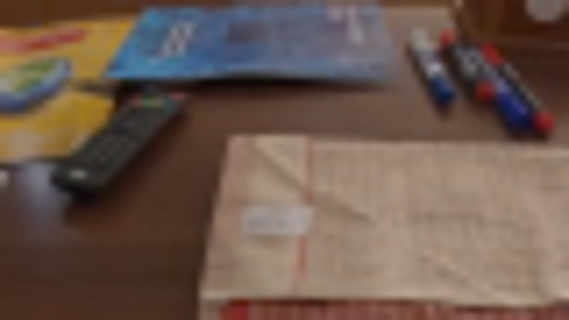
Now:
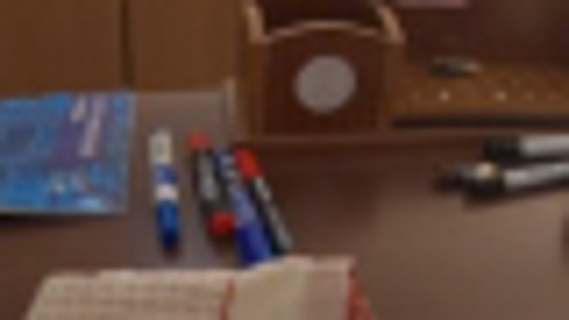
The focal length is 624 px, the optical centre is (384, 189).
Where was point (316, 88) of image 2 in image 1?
[540, 4]
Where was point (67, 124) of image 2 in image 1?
[328, 22]
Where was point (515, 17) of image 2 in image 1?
out of view
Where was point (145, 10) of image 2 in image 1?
out of view
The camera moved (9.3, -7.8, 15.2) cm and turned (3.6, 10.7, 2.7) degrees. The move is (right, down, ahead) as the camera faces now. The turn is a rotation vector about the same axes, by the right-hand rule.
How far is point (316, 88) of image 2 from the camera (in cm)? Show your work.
Same point in image 1: (540, 4)
Lens distortion: too large to triangulate
Estimated depth ≈ 50.7 cm
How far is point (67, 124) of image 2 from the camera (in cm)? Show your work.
Same point in image 1: (328, 22)
Lens distortion: too large to triangulate
Estimated depth ≈ 50.7 cm
